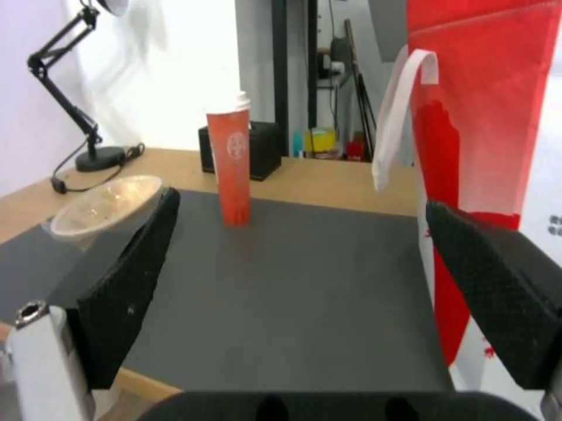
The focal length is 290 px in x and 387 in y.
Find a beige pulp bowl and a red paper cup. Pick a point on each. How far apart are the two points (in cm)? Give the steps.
Beige pulp bowl: at (102, 205), depth ~ 56.2 cm
Red paper cup: at (229, 166), depth ~ 52.5 cm
Gap across the image ~ 26.4 cm
Depth gap = 56.2 - 52.5 = 3.7 cm
Total distance = sqrt(gap across the image**2 + depth gap**2) = sqrt(26.4**2 + 3.7**2) = 26.7 cm
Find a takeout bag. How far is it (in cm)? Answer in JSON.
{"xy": [486, 123], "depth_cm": 21.7}
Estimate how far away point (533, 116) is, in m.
0.188
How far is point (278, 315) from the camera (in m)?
0.377
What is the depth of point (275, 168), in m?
0.816
